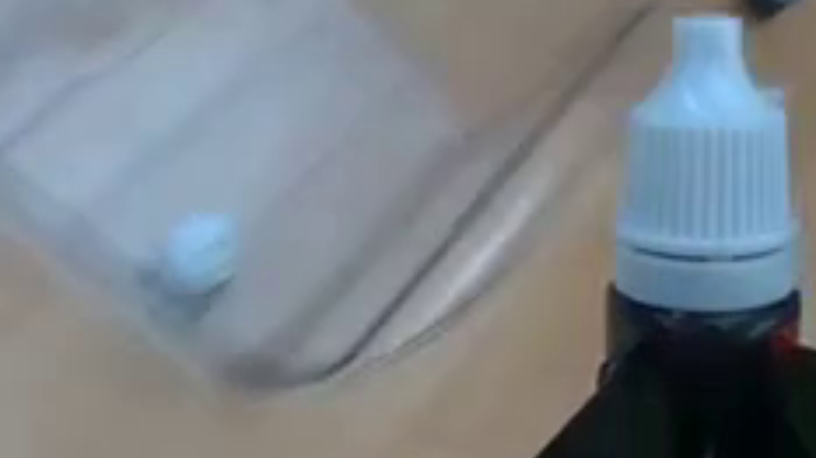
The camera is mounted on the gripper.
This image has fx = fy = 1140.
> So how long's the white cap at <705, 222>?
1.1 inches
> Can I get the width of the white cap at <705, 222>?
0.6 inches
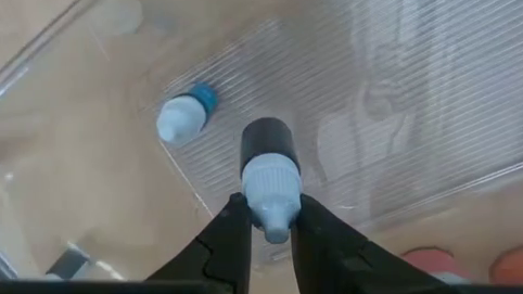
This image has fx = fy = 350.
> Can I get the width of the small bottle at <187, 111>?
0.8 inches
